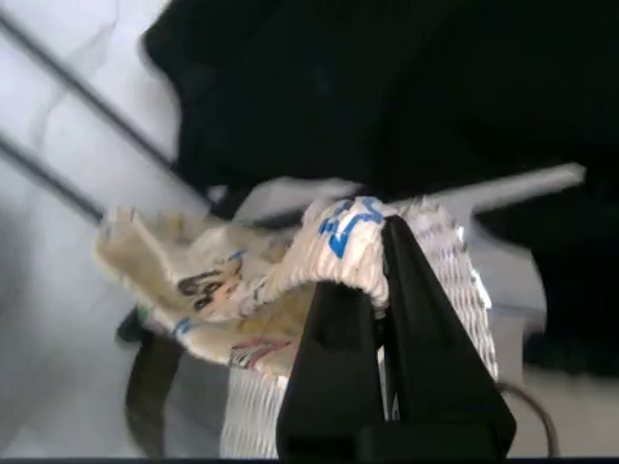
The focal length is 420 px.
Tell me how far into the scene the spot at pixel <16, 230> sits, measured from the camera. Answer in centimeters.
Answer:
59.7 cm.
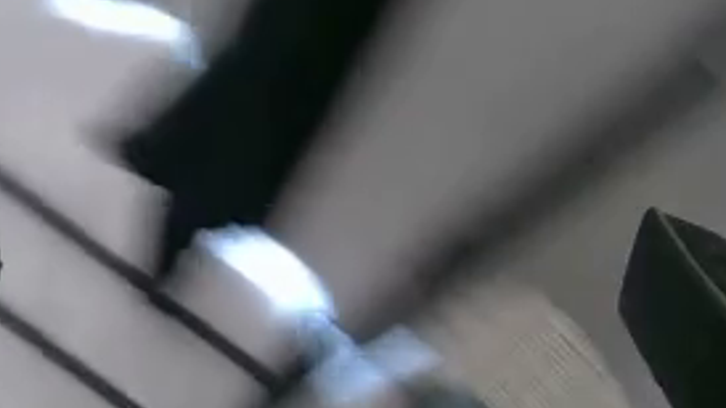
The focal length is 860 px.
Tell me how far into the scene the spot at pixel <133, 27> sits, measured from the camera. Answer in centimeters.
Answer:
121.0 cm.
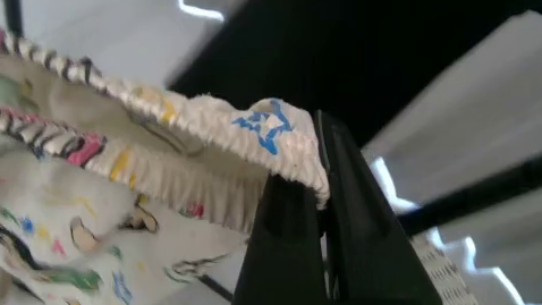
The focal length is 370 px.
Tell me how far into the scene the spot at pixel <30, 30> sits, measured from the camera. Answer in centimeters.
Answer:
92.1 cm.
